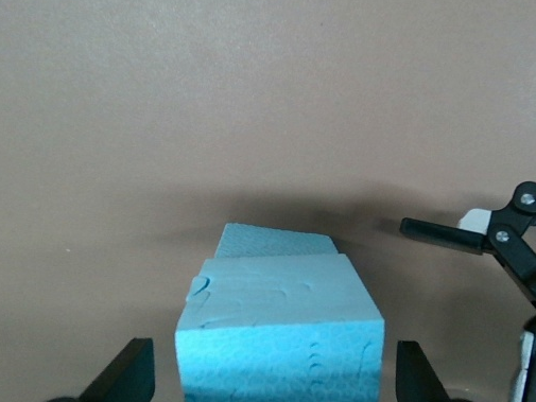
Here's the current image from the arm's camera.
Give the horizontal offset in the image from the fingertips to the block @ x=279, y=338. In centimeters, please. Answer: right 0.4 cm
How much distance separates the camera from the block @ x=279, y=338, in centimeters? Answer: 10.7 cm
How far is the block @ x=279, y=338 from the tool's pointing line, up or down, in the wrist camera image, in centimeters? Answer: up 2.9 cm
